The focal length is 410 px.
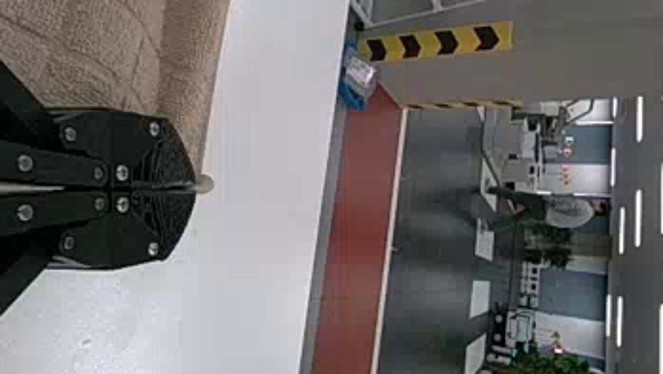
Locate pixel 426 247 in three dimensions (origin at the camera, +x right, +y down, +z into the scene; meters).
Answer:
(0.876, 0.560, 3.796)

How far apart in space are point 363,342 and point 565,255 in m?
12.05

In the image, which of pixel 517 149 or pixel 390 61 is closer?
pixel 390 61

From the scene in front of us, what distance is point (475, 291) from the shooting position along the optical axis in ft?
20.47

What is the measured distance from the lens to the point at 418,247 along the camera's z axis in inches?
141.57

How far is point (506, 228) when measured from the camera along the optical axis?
9361 millimetres

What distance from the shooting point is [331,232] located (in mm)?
2186

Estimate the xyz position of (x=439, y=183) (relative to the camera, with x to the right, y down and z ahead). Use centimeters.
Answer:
(107.7, -3.8, 409.7)

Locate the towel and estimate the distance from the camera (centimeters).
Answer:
(95, 37), 19.5 centimeters

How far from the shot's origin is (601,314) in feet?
38.80

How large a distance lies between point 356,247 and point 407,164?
1043mm

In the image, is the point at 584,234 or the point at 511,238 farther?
the point at 584,234

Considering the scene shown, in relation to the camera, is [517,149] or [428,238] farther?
[517,149]

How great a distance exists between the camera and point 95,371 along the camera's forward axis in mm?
218

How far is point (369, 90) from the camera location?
2116mm

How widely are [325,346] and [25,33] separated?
7.284 feet

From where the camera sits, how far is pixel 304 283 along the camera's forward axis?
0.40 metres

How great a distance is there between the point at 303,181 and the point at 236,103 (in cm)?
10.9
